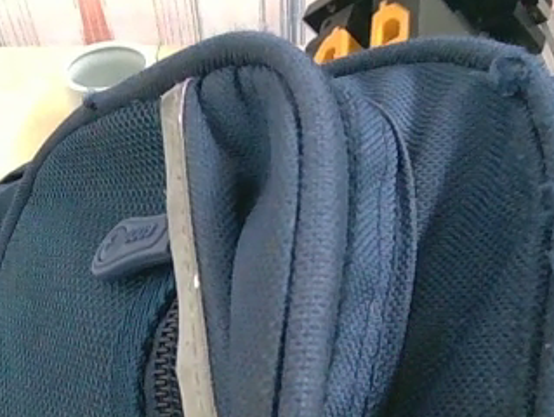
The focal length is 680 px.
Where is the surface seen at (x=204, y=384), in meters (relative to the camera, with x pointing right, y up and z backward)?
(-0.011, -0.026, -0.098)

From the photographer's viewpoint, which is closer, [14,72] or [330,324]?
[330,324]

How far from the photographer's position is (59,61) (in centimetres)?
71.5

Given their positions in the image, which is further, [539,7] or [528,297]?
[539,7]

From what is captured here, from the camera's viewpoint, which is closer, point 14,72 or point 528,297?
point 528,297

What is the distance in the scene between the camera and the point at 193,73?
0.11 metres

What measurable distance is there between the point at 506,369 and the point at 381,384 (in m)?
0.02

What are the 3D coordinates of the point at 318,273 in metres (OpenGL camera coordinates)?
(0.005, -0.008, -0.080)

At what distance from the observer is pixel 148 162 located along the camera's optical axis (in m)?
0.12

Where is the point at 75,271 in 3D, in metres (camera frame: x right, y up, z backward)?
(-0.038, -0.012, -0.128)

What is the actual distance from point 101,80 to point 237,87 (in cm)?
52.3

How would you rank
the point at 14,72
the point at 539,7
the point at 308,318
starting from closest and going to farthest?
the point at 308,318
the point at 539,7
the point at 14,72

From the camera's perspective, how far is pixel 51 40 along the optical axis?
0.79 meters

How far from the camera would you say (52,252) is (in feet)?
0.43

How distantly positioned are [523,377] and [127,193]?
75 millimetres

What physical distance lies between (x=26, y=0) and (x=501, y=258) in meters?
0.76

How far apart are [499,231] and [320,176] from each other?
1.25 inches

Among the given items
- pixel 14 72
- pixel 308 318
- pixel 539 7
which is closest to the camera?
pixel 308 318

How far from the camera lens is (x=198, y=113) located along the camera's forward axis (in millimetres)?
110

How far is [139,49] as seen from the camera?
0.61m

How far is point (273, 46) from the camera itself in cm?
10.1

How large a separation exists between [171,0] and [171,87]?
26.47 inches

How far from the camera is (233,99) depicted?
107mm
